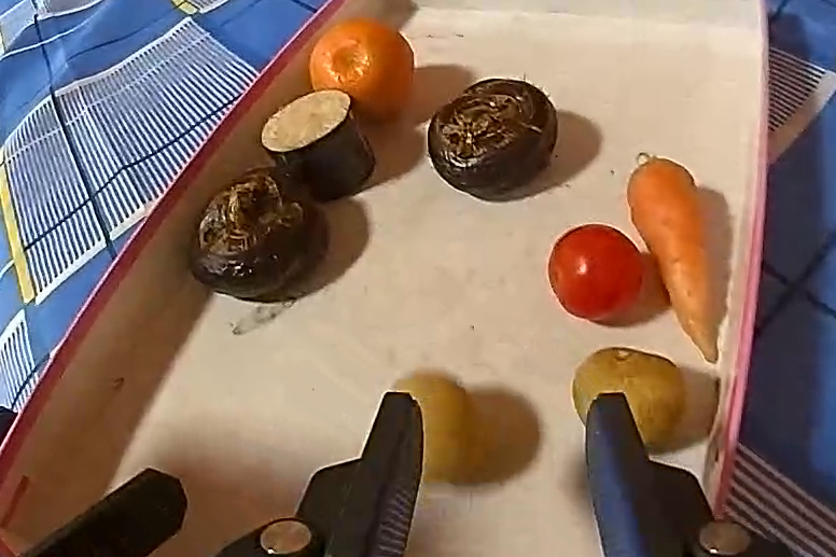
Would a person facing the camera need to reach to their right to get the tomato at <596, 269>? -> no
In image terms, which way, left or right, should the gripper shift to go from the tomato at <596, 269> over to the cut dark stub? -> left
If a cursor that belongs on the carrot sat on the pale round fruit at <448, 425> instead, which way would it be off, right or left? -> left
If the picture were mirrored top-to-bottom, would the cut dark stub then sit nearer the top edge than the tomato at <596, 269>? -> no
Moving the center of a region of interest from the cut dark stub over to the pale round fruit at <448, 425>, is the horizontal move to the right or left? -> right
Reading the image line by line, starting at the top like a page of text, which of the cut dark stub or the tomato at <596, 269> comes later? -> the tomato
